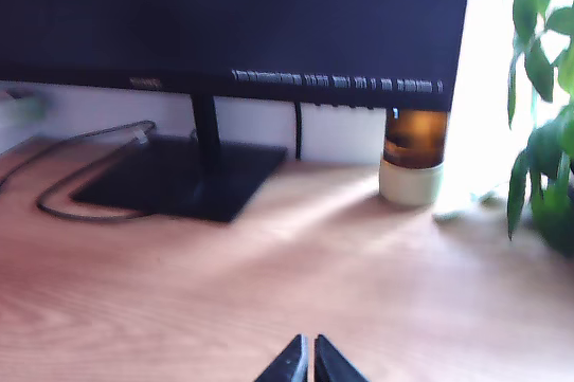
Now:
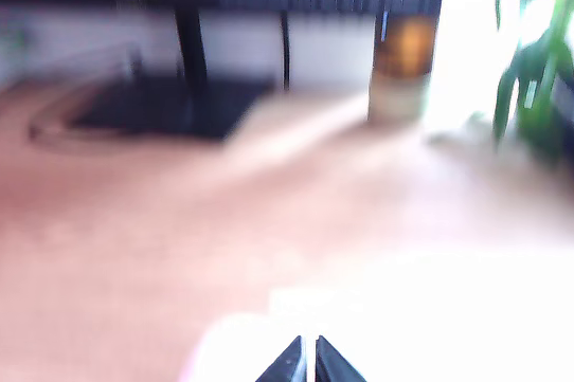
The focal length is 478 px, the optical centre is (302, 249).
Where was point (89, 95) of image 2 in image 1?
[101, 168]
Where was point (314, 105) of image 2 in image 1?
[324, 182]
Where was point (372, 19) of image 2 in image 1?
[383, 105]
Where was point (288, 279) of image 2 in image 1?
hidden
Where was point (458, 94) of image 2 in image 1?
[469, 175]
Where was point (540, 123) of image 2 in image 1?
[556, 210]
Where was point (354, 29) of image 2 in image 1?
[365, 110]
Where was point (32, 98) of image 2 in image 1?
[44, 170]
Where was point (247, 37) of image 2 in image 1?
[260, 116]
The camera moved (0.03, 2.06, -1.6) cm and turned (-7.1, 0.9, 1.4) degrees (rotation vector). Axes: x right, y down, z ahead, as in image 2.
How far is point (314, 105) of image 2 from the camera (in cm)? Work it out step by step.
Same point in image 1: (324, 182)
Lens distortion: small
With the camera's turn undone = (324, 182) rotated by (7.1, -0.9, -1.4) degrees = (315, 120)
Disparity in y = 120 − 105 = 15 px
Pixels from centre = 120 − 249 = -129 px
Depth = (focal length × move down − pixels from centre × move ahead) / disparity = (478 × 2.06 − (-129) × (-1.6)) / 15 = (984.68 − 206.4) / 15 = 778.28 / 15 = 51.9 cm
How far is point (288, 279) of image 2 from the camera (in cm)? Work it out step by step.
Same point in image 1: hidden, so can't triangulate
Estimated depth ≈ 30.5 cm
